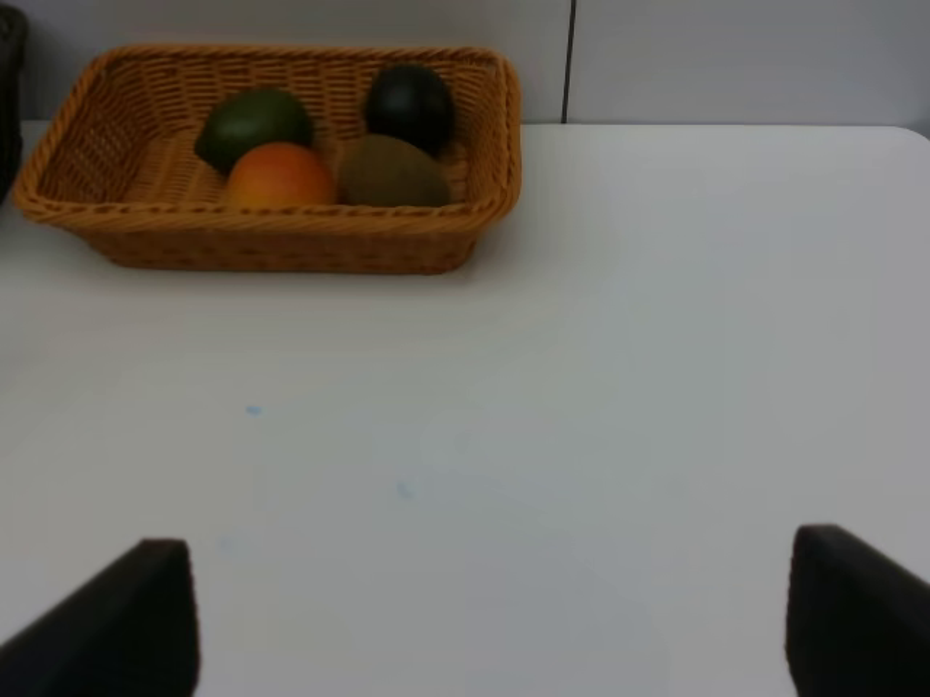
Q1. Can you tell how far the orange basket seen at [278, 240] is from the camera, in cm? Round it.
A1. Along the camera's viewing axis, the orange basket seen at [278, 240] is 51 cm out.

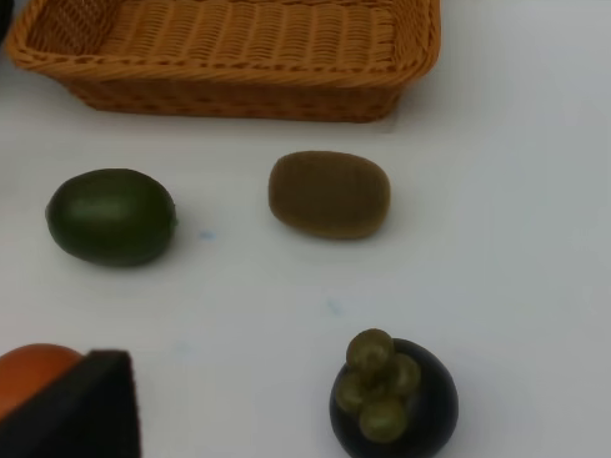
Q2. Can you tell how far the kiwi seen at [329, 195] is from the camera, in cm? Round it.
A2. Along the camera's viewing axis, the kiwi seen at [329, 195] is 46 cm out.

